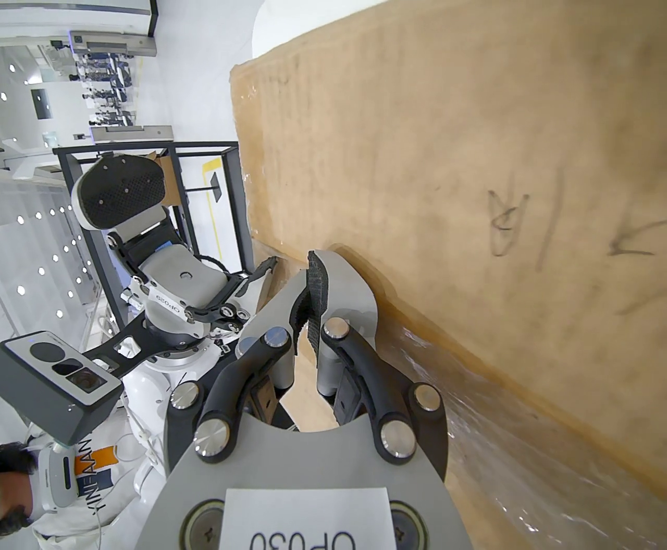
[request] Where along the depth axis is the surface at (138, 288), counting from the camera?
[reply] approx. 18.3cm
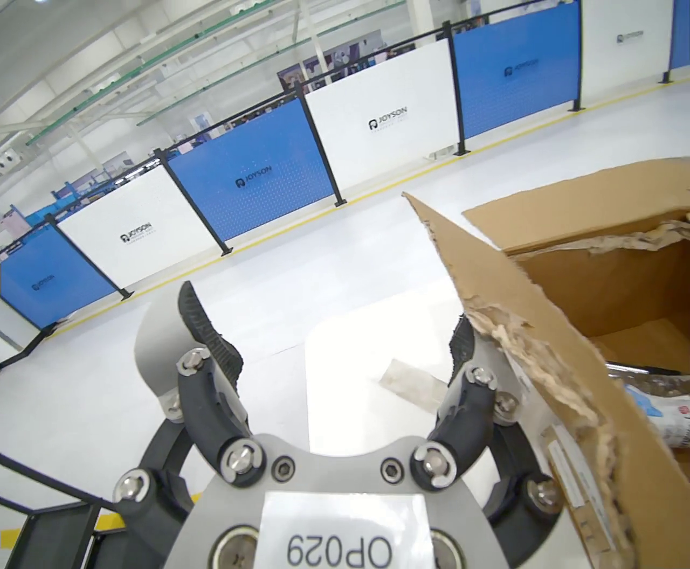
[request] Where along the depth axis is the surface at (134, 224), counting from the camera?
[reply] approx. 254.9cm
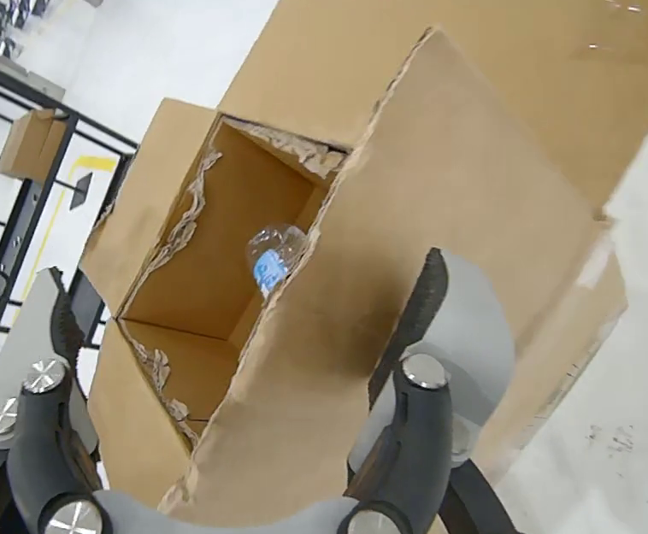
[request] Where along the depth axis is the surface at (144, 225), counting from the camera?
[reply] approx. 40.0cm
